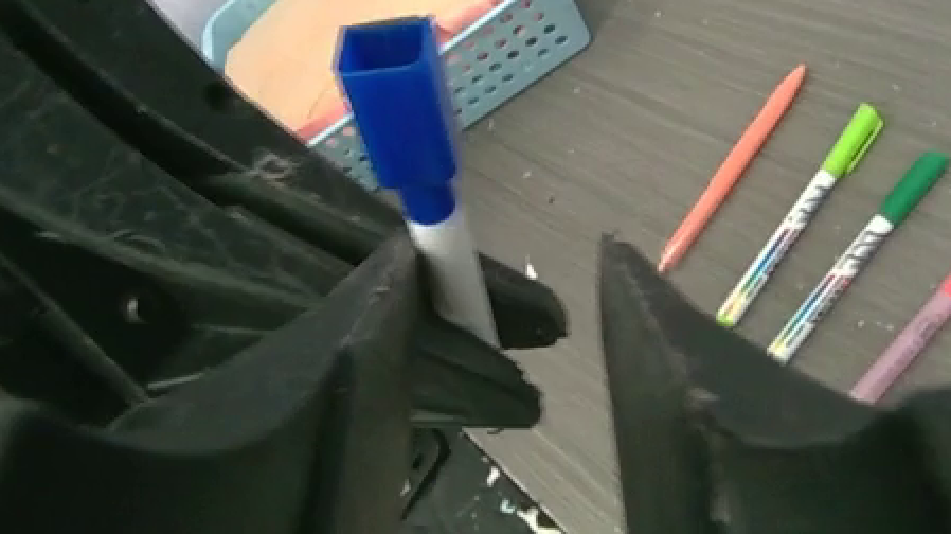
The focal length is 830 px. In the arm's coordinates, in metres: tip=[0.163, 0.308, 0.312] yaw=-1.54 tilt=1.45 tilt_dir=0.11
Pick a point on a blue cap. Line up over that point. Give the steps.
Blue cap: pixel (390, 68)
Where the gripper would land: (506, 253)
Gap right in the picture: about 0.008 m, after correcting for the viewing angle (in raw pixels, the point is left of the landing spot)
Gap up in the picture: about 0.009 m
Picture right, in the arm's axes = (cos(yaw), sin(yaw)) = (cos(-1.54), sin(-1.54)) = (0.031, -1.000)
Picture up, in the arm's axes = (-sin(yaw), cos(yaw)) = (1.000, 0.031)
Move = gap right * picture right + gap up * picture up = 0.008 * (0.031, -1.000) + 0.009 * (1.000, 0.031) = (0.009, -0.008) m
New position = tip + move = (0.163, 0.308) + (0.009, -0.008) = (0.172, 0.300) m
Length of the move = sqrt(0.009^2 + (-0.008)^2) = 0.012 m
Lined up before moving (within 0.02 m)? 0.012 < 0.02, so yes
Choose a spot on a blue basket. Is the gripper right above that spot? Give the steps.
Blue basket: pixel (532, 32)
Where the gripper would land: (506, 253)
Gap right in the picture: about -0.137 m, after correcting for the viewing angle (in raw pixels, the point is right of the landing spot)
Gap up in the picture: about 0.285 m
Picture right, in the arm's axes = (cos(yaw), sin(yaw)) = (cos(-1.54), sin(-1.54)) = (0.031, -1.000)
Picture up, in the arm's axes = (-sin(yaw), cos(yaw)) = (1.000, 0.031)
Move = gap right * picture right + gap up * picture up = -0.137 * (0.031, -1.000) + 0.285 * (1.000, 0.031) = (0.281, 0.146) m
New position = tip + move = (0.163, 0.308) + (0.281, 0.146) = (0.444, 0.454) m
Length of the move = sqrt(0.281^2 + 0.146^2) = 0.317 m
Lined up (within 0.02 m)? 0.317 >= 0.02, so no
